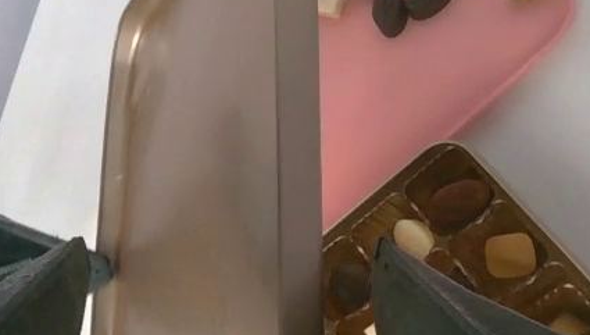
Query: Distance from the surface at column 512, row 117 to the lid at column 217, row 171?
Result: 26.8 centimeters
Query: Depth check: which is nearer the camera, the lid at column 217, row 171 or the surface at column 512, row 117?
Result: the lid at column 217, row 171
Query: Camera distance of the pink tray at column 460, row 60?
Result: 42.7 centimeters
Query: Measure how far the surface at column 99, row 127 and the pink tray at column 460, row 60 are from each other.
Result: 36.5 centimeters
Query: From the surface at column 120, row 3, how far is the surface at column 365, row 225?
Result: 41.2 centimeters
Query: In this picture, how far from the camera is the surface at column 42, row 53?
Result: 69.4 centimeters
